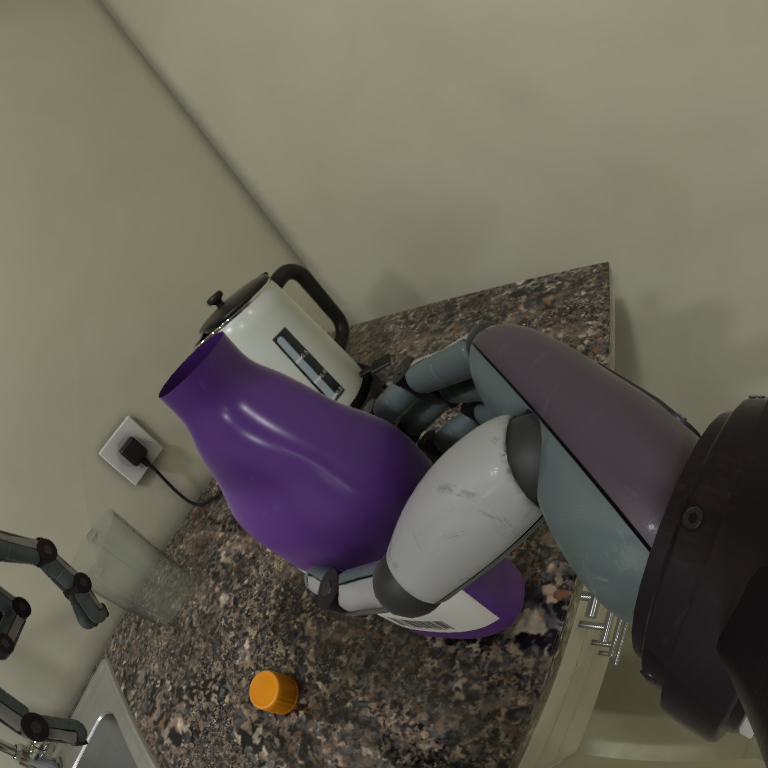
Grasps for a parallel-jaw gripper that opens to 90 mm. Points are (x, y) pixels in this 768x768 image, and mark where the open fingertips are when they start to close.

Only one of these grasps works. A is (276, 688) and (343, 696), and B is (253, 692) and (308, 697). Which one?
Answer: B

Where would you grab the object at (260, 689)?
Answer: [[271, 723], [287, 664]]

